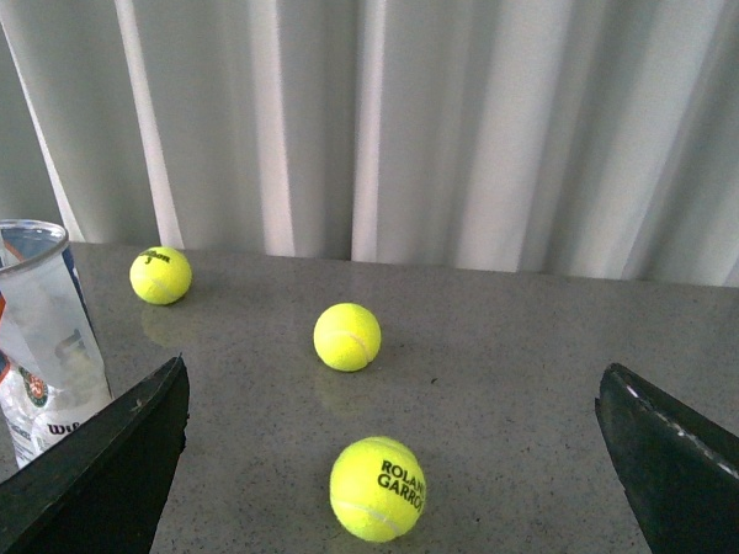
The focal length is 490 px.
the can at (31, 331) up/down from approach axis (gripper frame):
down by 0.093 m
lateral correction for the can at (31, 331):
left
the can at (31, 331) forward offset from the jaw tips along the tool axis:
0.133 m
